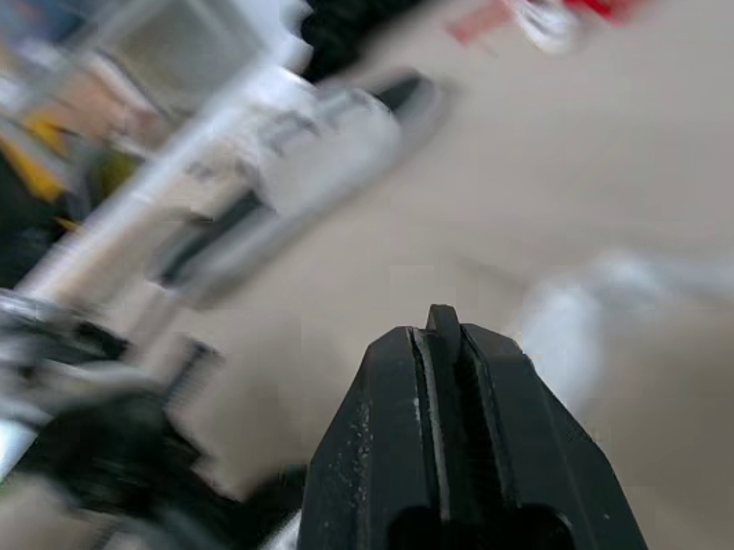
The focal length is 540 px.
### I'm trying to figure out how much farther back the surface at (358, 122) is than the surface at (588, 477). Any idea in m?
0.316 metres

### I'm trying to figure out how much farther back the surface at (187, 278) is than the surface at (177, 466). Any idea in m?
0.172 metres

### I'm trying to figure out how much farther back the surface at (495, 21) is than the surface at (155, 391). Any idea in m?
0.207 metres

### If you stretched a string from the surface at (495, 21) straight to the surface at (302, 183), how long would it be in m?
0.223 metres

